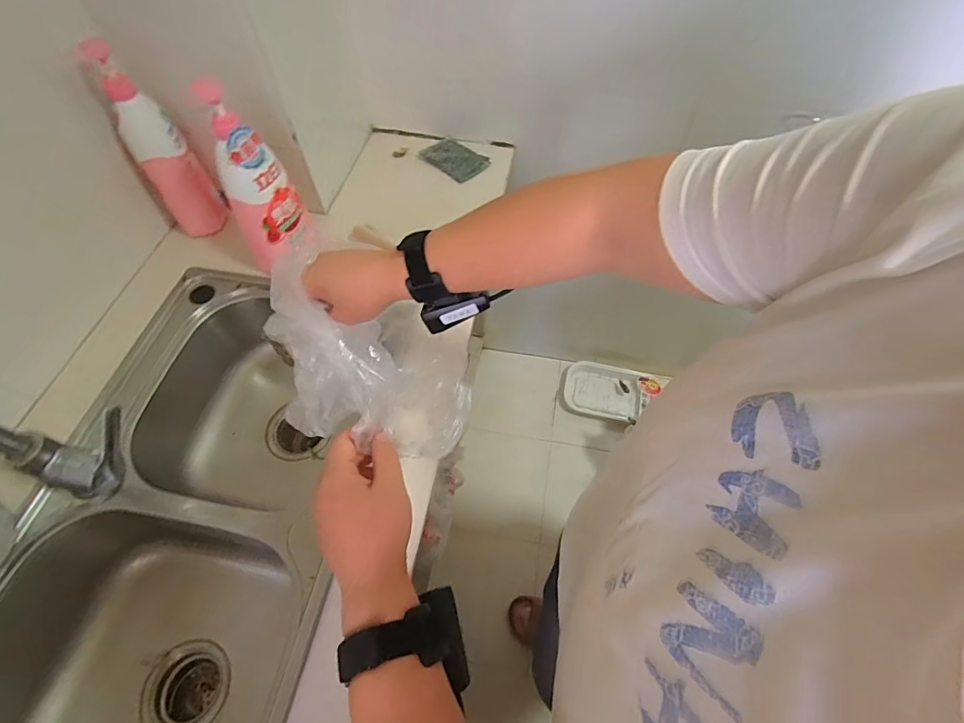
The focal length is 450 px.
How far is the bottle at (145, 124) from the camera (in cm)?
68.2
